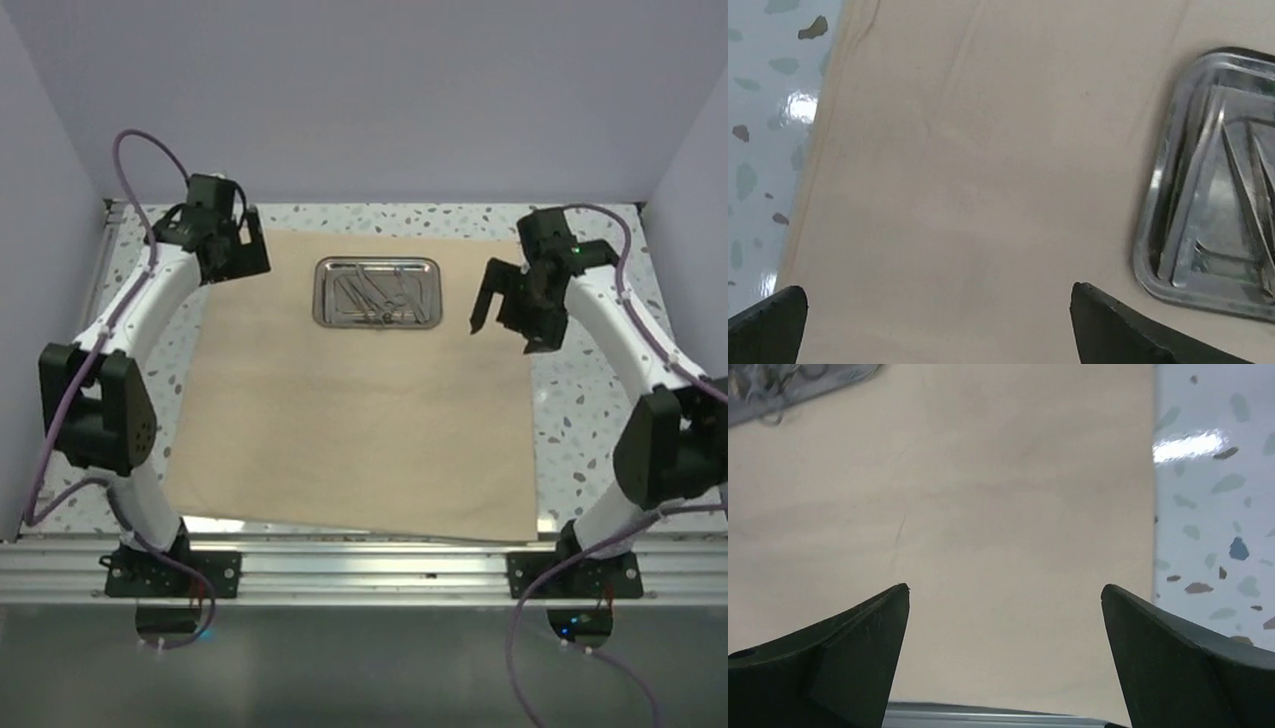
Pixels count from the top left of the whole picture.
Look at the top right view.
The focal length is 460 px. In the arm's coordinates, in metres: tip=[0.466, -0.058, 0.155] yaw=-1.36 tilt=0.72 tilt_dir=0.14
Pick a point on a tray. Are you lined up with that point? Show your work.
Tray: at (1237, 200)
Going straight down, the gripper lands at: (933, 227)
Gap right in the picture ≈ 0.198 m
Gap up in the picture ≈ 0.017 m
Picture right, in the arm's axes = (cos(yaw), sin(yaw)) = (cos(-1.36), sin(-1.36)) = (0.209, -0.978)
Picture up, in the arm's axes = (-sin(yaw), cos(yaw)) = (0.978, 0.209)
Move = gap right × picture right + gap up × picture up = 0.198 × (0.209, -0.978) + 0.017 × (0.978, 0.209) = (0.058, -0.190) m
New position = tip + move = (0.466, -0.058) + (0.058, -0.190) = (0.524, -0.248) m
Distance to move = √(0.058² + (-0.190)²) = 0.199 m
Lined up (within 0.02 m)? 0.199 ≥ 0.02, so no
